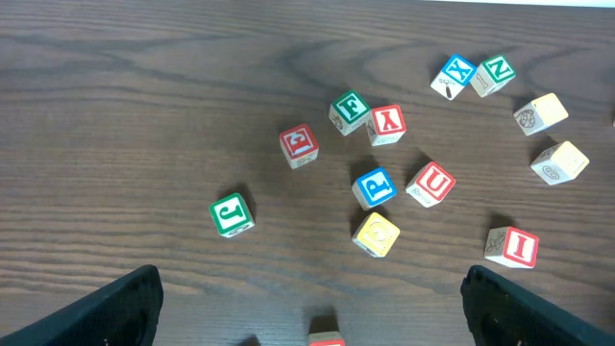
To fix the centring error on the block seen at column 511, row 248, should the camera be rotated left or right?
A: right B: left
A

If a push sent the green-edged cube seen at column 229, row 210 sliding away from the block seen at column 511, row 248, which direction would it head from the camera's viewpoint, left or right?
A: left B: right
A

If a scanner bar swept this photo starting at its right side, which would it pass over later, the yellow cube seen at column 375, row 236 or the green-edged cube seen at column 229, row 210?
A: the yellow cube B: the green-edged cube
B

